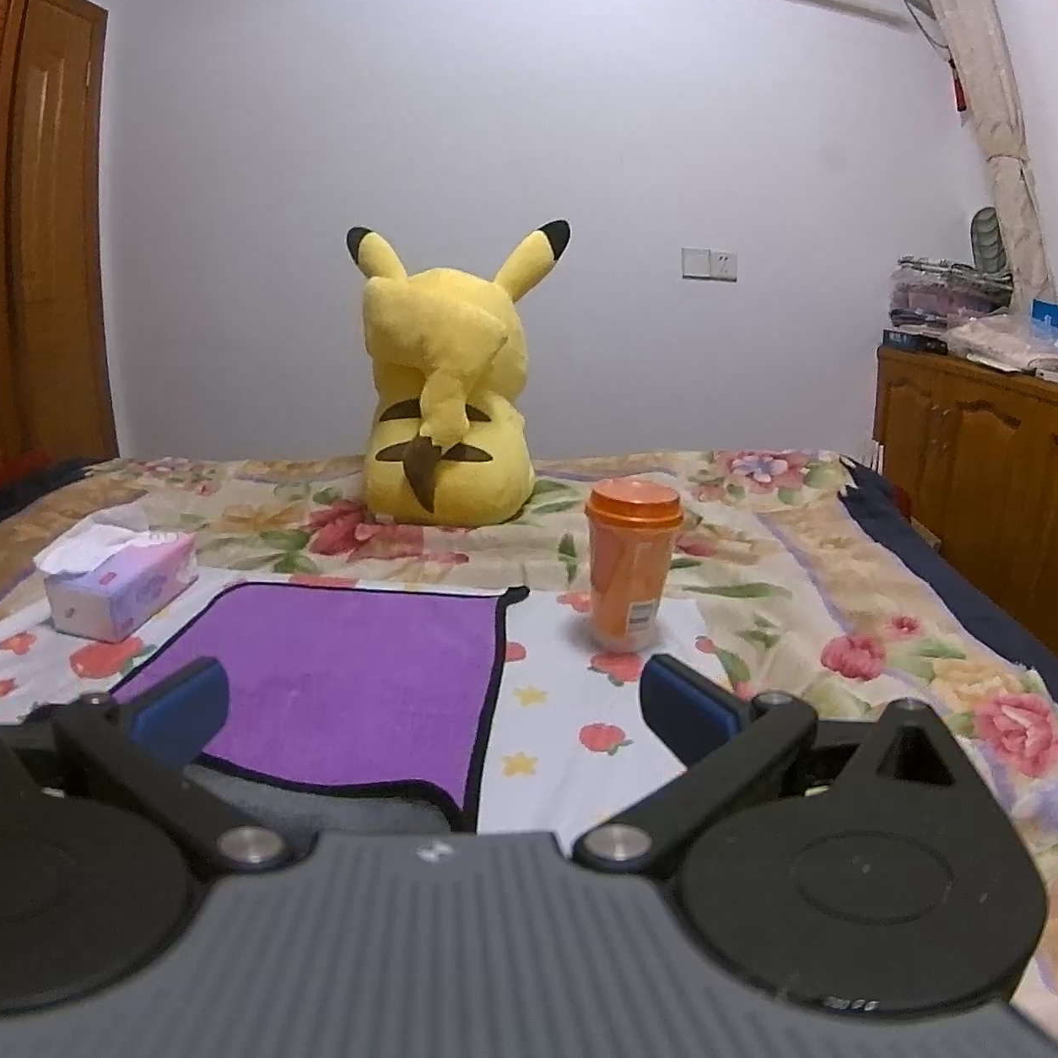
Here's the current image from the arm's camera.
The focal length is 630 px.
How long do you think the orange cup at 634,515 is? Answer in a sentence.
In the real world, the longest dimension of the orange cup at 634,515 is about 14.4 cm.
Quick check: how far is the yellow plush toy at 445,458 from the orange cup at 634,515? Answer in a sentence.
The direct distance between the yellow plush toy at 445,458 and the orange cup at 634,515 works out to 37.9 cm.
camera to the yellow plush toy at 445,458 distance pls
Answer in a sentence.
Seen from the camera, the yellow plush toy at 445,458 lies at a depth of 80.7 cm.
